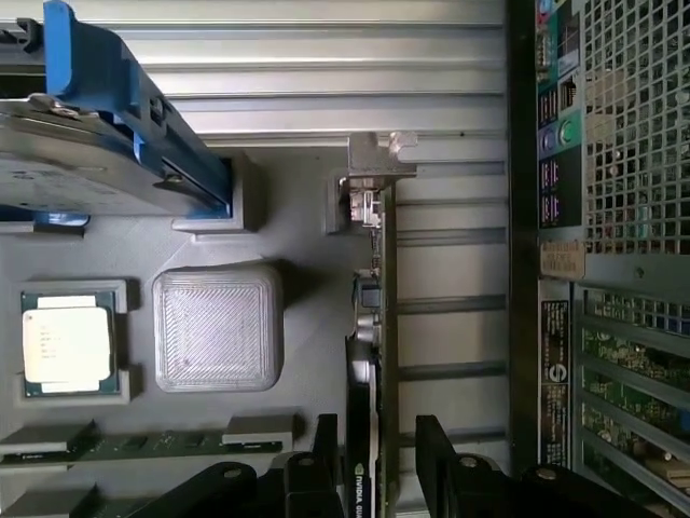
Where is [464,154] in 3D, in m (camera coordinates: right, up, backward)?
(0.070, 0.064, -0.248)

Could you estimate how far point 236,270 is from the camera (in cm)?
9.8

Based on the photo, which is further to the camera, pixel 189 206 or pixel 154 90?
pixel 189 206

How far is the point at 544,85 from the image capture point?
8.65 inches

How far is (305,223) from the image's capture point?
239 mm

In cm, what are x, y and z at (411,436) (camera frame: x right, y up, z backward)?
(4.0, -10.2, -25.0)

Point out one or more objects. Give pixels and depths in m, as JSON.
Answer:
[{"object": "thin green circuit-board gpu", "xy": [377, 324], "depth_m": 0.166}]

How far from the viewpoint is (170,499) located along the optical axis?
88 millimetres

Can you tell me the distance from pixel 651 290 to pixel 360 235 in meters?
0.14

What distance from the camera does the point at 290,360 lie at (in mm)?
239

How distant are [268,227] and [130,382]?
0.11 metres

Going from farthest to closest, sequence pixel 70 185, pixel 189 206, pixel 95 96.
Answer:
1. pixel 189 206
2. pixel 70 185
3. pixel 95 96

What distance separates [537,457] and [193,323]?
0.725 ft

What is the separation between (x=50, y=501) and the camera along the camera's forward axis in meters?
0.22

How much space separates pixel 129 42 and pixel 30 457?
8.78 inches

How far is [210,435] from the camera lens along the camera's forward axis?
23.1 centimetres

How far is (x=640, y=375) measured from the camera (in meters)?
0.18

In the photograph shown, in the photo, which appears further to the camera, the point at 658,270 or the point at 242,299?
the point at 658,270
